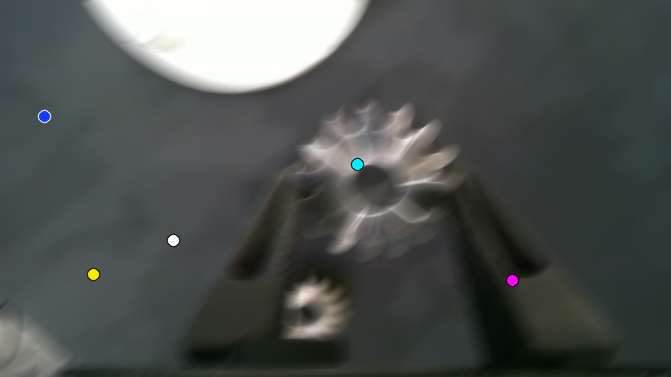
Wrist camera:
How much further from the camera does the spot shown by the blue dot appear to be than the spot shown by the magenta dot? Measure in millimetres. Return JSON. {"result_mm": 106}
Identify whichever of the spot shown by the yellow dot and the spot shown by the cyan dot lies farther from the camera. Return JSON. {"result": "spot shown by the yellow dot"}
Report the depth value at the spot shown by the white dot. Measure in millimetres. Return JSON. {"result_mm": 201}
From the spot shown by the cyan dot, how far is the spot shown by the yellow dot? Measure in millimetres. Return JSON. {"result_mm": 197}
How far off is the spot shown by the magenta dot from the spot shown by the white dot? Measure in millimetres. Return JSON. {"result_mm": 186}
